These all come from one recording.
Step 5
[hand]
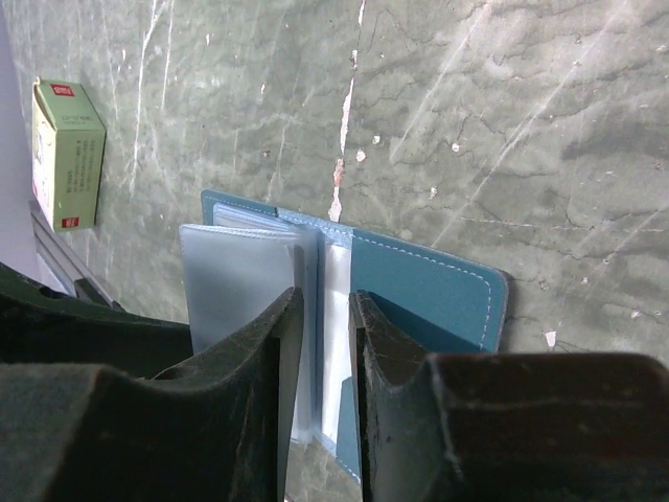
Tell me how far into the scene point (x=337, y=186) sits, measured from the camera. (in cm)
15.3 centimetres.

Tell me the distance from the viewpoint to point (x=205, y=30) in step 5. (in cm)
18.9 centimetres.

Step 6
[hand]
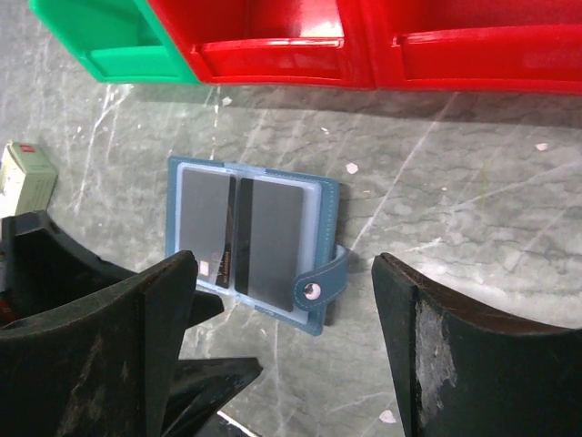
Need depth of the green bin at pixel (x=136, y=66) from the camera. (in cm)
25.6 centimetres.

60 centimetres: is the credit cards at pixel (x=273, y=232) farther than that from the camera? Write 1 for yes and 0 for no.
0

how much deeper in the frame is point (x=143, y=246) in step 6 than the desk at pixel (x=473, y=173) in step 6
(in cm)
15.2 centimetres.

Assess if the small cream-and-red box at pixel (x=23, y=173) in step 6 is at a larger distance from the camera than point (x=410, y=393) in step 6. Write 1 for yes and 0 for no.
1

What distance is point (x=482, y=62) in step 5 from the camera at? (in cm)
10.7 centimetres.

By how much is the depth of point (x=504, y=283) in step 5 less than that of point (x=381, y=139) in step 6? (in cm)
9.6 centimetres.

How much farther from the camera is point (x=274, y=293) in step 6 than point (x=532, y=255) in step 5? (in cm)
14.1 centimetres.

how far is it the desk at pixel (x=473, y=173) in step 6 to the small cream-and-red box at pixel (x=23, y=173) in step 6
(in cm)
43.3 centimetres.

